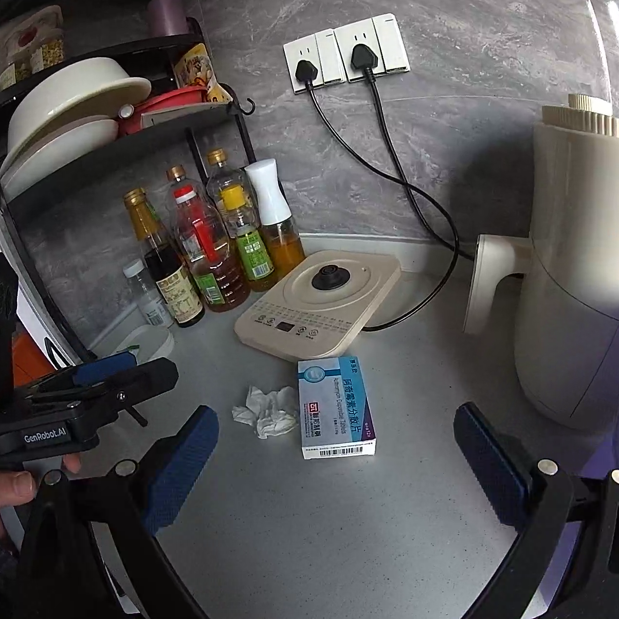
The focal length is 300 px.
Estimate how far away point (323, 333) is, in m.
0.345
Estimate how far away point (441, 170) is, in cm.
34.3
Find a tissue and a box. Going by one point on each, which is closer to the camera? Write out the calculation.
Tissue: at (267, 409), depth ~ 29.6 cm
Box: at (336, 408), depth ~ 26.4 cm
Compare the depths: 26.4 < 29.6
Closer: box
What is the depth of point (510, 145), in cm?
27.3
